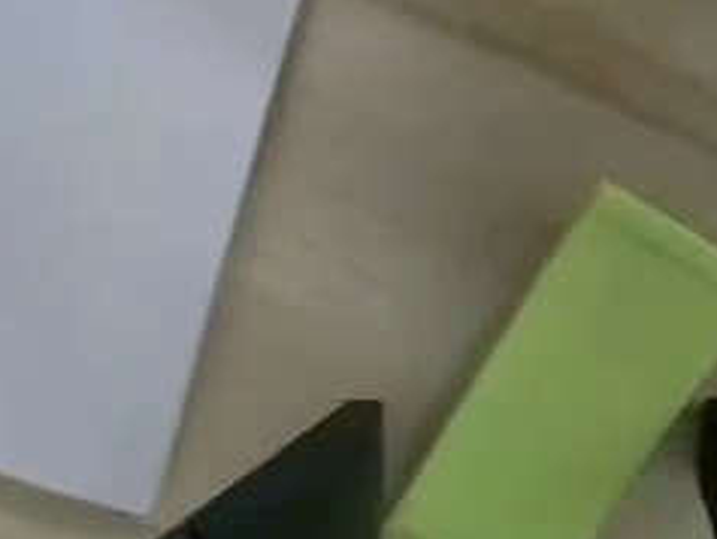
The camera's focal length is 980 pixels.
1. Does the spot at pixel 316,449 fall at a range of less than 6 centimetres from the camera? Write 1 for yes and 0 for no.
0
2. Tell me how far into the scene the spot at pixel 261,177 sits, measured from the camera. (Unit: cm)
10.2 centimetres
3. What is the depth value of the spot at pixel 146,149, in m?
0.103 metres
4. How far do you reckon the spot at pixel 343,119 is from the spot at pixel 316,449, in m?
0.033 metres
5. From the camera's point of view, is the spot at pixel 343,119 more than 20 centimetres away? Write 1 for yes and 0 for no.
0
